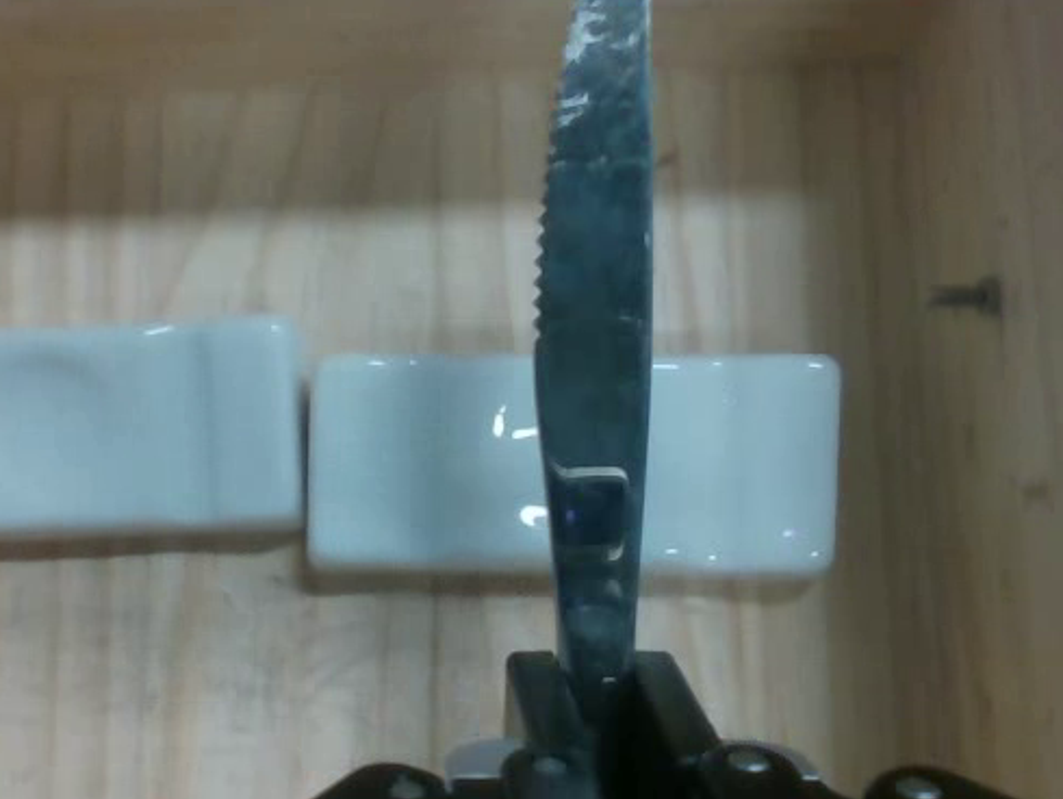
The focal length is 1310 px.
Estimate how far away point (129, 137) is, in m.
0.306
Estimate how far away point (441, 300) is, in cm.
29.4
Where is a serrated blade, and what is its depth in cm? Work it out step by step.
Location: (599, 183)
Endpoints: (539, 339), (649, 343)
Size in the image = sqrt((649 - 539)^2 + (343 - 339)^2) = 110 px
Physical size ≈ 1.4 cm
Distance = focal length * physical size / size in the image = 1310 * 1.4 / 110 = 16.7 cm
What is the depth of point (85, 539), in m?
0.286
